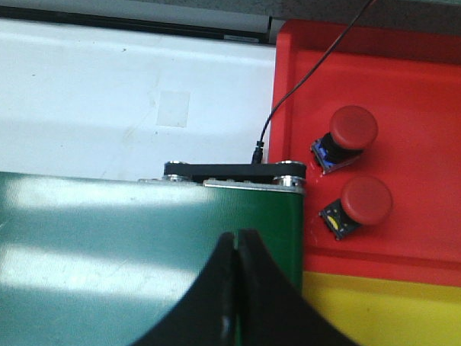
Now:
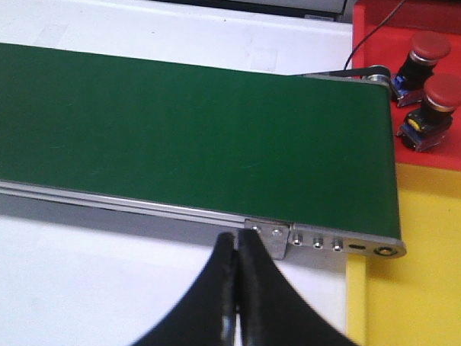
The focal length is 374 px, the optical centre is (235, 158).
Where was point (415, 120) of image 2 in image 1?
[334, 217]
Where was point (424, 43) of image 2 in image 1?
[345, 128]
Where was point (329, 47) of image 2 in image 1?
[251, 87]
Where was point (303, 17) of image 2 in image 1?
[222, 38]
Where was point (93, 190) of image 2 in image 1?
out of view
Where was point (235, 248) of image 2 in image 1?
on the gripper
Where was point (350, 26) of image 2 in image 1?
[277, 51]
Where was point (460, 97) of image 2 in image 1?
[378, 215]
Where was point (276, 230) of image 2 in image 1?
out of view
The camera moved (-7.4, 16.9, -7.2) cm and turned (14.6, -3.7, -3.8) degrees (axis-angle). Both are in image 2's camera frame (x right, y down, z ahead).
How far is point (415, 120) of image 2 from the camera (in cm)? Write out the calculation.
Same point in image 1: (334, 217)
Lens distortion: small
With the camera's turn undone = (334, 217) rotated by (-14.6, 3.7, 3.8) degrees = (362, 332)
Shift in y = 332 - 120 = 212 px
Pixels from centre = 332 - 158 = 174 px
Depth = (focal length × move down - pixels from centre × move ahead) / shift = (374 × 16.9 - 174 × (-7.2)) / 212 = (6320.6 - (-1252.8)) / 212 = 7573.4 / 212 = 35.7 cm
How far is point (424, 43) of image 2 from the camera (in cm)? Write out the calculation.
Same point in image 1: (345, 128)
Lens distortion: small
With the camera's turn undone = (345, 128) rotated by (-14.6, 3.7, 3.8) degrees = (372, 233)
Shift in y = 233 - 43 = 190 px
Pixels from centre = 233 - 158 = 75 px
Depth = (focal length × move down - pixels from centre × move ahead) / shift = (374 × 16.9 - 75 × (-7.2)) / 190 = (6320.6 - (-540)) / 190 = 6860.6 / 190 = 36.1 cm
